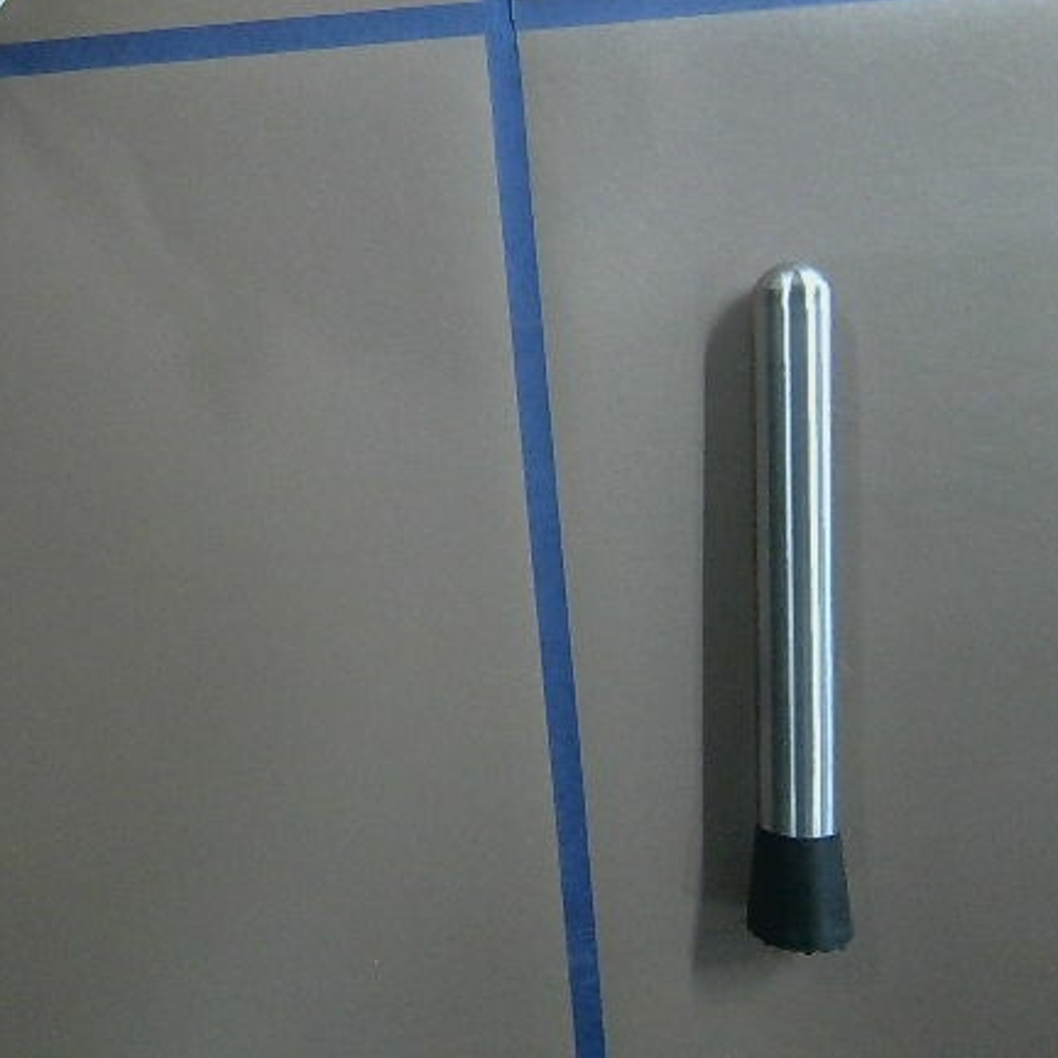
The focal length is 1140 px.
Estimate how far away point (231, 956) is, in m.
0.366
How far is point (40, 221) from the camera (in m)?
0.344
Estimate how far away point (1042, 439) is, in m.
0.362
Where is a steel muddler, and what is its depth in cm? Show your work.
Pixel: (792, 620)
Edge pixels: (800, 265), (800, 951)
Size in pixels = 951 − 265 = 686 px
Actual size ≈ 20.8 cm
Distance from the camera = focal length × actual size ÷ size in pixels = 1140 × 20.8 ÷ 686 = 34.6 cm
